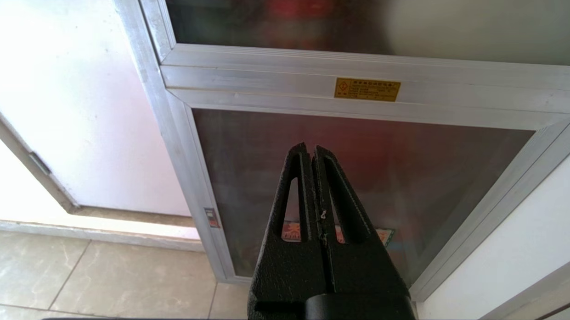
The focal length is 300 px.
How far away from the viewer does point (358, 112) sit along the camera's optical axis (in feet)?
1.507

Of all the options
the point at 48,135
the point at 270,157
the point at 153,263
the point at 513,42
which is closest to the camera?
the point at 513,42

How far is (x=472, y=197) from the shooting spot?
1.872 feet

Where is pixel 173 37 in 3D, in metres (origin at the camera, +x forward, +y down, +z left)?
(0.413, -0.169, 0.154)

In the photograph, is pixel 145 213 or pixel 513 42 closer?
pixel 513 42

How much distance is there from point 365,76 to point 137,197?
962 millimetres

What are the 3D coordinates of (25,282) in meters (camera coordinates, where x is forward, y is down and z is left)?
(1.144, 0.474, 1.005)

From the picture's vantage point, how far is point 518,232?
0.565 m

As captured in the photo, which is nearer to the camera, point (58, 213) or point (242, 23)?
point (242, 23)

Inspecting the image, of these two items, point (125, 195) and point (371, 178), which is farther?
point (125, 195)

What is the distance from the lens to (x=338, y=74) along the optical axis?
0.421m

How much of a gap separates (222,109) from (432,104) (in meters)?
0.321

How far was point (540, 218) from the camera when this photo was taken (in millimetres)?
514

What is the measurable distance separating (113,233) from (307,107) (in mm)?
1129

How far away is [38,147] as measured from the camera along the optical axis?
3.095ft

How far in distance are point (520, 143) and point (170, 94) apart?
56.2 cm

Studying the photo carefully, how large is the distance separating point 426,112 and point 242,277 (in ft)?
2.503

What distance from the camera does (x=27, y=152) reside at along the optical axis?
0.960 m

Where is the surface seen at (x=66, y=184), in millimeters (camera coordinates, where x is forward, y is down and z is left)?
(1076, 89, 792)

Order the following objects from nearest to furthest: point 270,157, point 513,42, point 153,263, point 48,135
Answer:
1. point 513,42
2. point 270,157
3. point 48,135
4. point 153,263

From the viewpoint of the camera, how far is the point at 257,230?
747 millimetres

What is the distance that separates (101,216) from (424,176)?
3.811 ft

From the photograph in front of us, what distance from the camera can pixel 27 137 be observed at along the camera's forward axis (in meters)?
0.916
